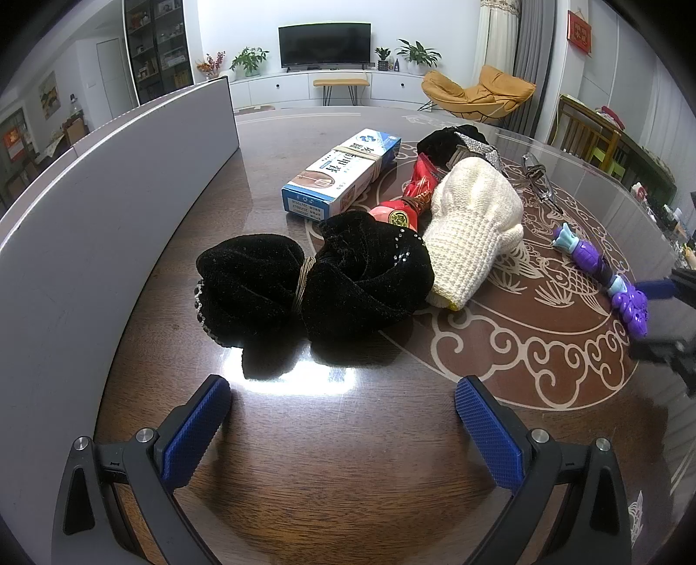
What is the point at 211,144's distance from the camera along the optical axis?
0.21 m

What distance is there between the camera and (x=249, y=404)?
0.11 m

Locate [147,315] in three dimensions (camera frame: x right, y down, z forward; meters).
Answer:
(-0.122, 0.011, 0.134)

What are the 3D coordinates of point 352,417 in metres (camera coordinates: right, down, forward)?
(0.004, 0.050, 0.104)

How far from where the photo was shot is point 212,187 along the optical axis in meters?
0.22

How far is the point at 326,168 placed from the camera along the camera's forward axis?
0.597 ft

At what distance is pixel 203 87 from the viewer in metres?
0.16

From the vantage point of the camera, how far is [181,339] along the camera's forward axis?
4.93 inches

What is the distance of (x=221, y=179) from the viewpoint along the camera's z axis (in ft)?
0.75

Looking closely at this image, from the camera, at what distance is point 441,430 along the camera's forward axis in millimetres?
99

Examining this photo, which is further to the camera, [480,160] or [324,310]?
[480,160]

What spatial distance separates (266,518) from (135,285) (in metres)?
0.15

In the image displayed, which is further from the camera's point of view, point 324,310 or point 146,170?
point 146,170

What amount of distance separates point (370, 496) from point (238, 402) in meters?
0.07

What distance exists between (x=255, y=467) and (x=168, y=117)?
0.743 feet

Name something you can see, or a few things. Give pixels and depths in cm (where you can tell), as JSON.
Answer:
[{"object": "grey panel", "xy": [87, 226]}, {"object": "silver band", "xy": [478, 147]}, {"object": "red packet", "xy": [414, 195], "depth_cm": 16.5}, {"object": "blue-white box", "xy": [343, 170], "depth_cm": 18.2}, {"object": "white knit glove", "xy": [470, 235], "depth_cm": 12.9}]

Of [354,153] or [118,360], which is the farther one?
[354,153]

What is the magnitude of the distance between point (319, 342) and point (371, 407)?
1.54 inches
